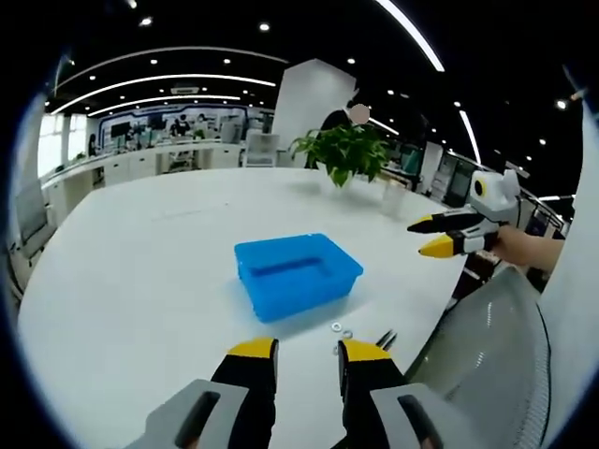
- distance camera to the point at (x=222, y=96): 338 cm
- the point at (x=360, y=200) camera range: 85 cm
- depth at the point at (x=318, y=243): 37 cm
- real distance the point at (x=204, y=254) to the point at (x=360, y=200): 70 cm
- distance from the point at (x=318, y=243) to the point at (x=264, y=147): 265 cm
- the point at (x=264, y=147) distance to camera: 253 cm
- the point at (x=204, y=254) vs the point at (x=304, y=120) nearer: the point at (x=204, y=254)
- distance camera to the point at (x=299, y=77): 238 cm
